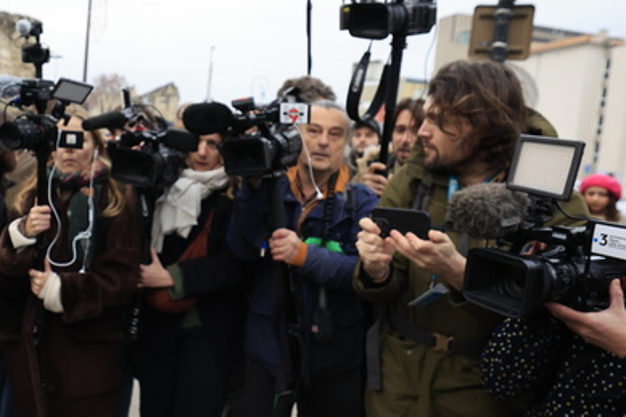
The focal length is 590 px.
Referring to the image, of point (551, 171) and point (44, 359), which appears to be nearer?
point (551, 171)

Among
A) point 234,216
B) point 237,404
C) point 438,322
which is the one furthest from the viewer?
point 237,404

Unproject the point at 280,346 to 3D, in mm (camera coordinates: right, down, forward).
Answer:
(-172, 643, 2776)

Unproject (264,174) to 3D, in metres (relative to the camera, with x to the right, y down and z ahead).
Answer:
(-0.22, -0.15, 2.53)

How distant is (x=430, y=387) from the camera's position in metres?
2.38

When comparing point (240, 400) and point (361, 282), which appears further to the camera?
point (240, 400)

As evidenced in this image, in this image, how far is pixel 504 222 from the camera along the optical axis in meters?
1.86

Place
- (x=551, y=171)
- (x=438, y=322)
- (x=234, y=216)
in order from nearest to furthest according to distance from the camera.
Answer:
(x=551, y=171) < (x=438, y=322) < (x=234, y=216)

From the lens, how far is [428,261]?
83.2 inches

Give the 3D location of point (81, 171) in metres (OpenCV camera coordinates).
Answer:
(-1.13, -0.18, 2.68)

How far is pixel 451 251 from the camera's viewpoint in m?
2.10

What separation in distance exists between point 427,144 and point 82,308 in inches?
62.9

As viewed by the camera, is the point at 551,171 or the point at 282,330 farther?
the point at 282,330

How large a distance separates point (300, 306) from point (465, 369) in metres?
0.71

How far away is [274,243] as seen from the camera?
2.53 metres

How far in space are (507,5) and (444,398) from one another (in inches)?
172

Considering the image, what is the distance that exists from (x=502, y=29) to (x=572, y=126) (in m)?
38.8

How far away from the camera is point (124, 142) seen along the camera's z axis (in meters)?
2.58

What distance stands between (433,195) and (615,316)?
0.91 meters

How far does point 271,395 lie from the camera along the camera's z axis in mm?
2838

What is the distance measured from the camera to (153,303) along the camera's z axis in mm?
2897

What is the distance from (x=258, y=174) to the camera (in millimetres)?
2527

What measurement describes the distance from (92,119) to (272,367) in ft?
4.68
